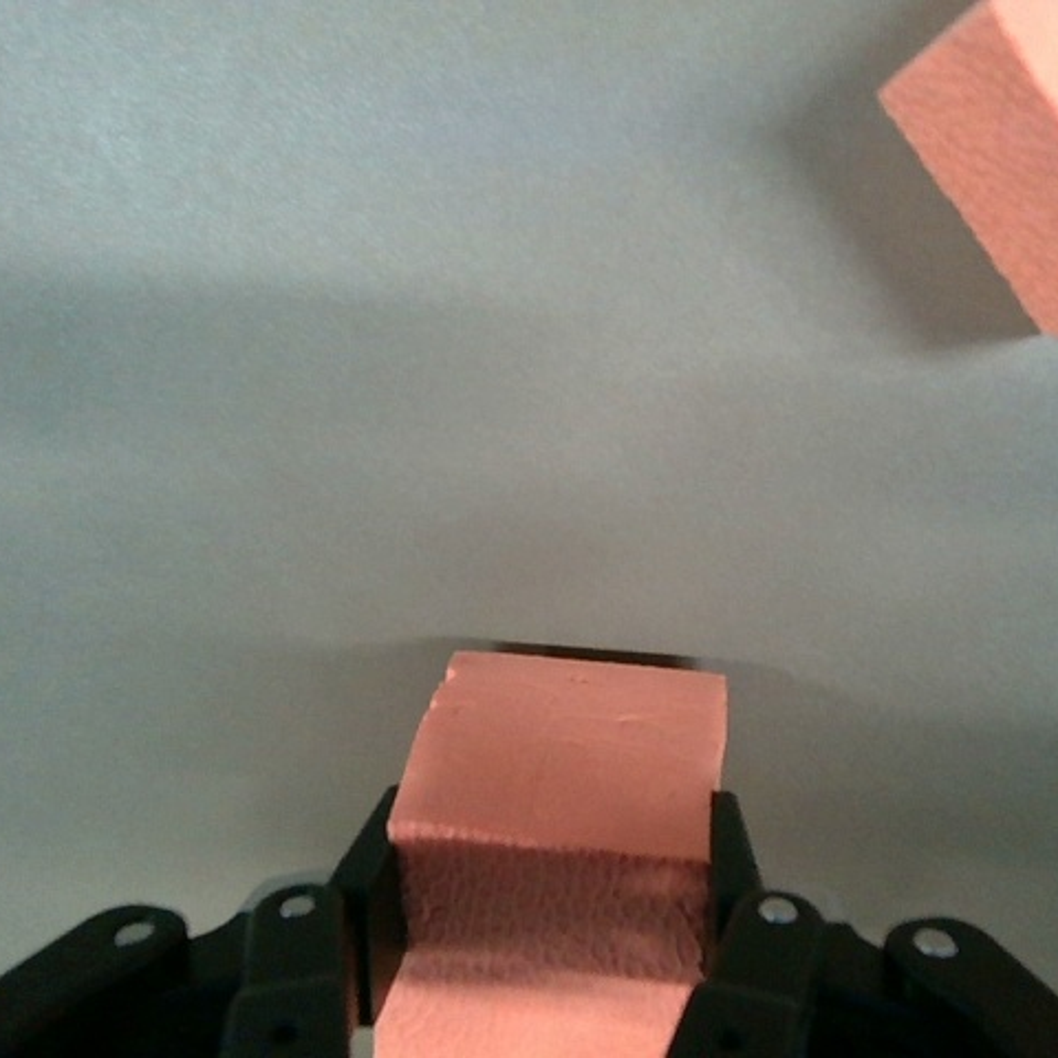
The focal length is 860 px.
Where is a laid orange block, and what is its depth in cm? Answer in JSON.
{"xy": [549, 821], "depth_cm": 13.4}
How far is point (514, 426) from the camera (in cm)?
18.4
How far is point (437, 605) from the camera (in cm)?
19.7
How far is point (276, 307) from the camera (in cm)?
17.9
